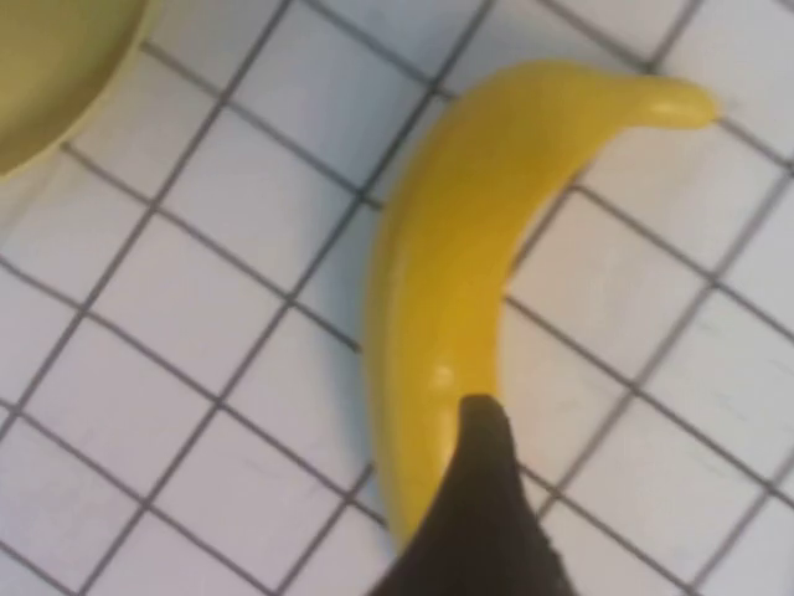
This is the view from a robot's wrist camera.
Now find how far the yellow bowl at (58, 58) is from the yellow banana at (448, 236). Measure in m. roughly 0.128 m
